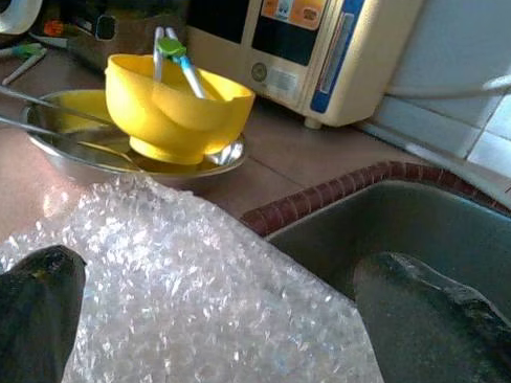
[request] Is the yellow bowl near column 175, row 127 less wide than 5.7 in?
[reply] Yes.
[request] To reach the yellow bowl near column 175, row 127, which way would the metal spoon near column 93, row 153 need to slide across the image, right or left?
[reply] right
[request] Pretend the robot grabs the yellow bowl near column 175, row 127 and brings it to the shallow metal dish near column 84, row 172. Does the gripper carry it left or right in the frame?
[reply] left
